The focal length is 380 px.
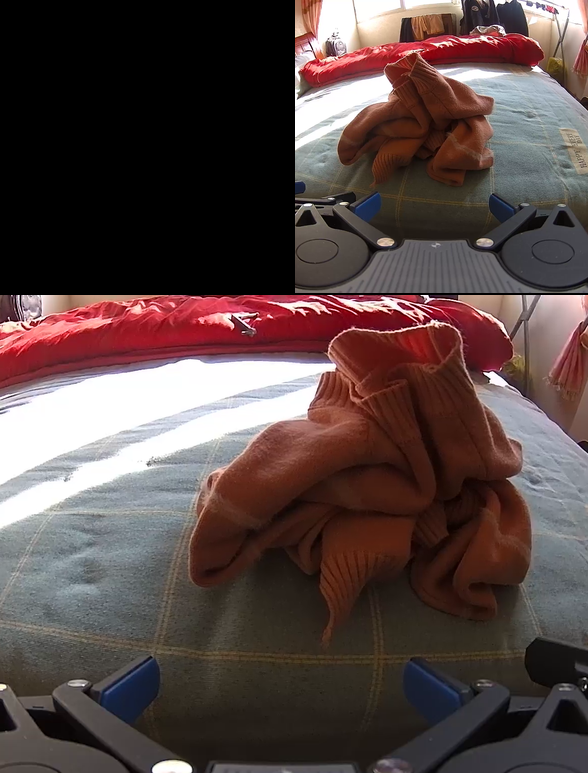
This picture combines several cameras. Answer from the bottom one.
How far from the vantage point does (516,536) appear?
0.867 ft

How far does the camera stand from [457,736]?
0.209ft

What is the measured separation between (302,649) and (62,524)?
10.71 inches

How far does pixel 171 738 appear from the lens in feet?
0.722

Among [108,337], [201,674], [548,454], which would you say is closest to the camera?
[201,674]

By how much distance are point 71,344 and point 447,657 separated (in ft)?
3.521

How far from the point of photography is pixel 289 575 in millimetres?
304

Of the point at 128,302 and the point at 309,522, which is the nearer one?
the point at 309,522

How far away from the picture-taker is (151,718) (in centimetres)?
22.0

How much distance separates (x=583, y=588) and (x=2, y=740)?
46.6 centimetres

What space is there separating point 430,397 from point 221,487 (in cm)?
16.2

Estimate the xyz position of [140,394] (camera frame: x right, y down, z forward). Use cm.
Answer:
(-27.6, -25.9, 61.1)

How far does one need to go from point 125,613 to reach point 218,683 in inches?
3.68

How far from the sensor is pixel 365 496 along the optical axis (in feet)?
0.880

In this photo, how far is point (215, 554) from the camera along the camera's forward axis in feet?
0.821

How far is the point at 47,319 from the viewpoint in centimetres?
97.4

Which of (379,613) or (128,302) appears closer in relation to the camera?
(379,613)

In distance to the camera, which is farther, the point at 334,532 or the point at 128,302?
the point at 128,302

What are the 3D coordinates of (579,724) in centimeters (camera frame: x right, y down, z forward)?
(6.8, 4.2, 6.0)

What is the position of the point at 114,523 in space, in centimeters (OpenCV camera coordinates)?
(-17.5, -1.3, 33.8)

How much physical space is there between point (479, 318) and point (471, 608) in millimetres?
968

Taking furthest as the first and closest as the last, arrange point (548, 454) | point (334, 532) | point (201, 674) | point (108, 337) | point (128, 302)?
point (128, 302) > point (108, 337) > point (548, 454) > point (334, 532) > point (201, 674)

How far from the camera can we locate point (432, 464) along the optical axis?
28.2 cm
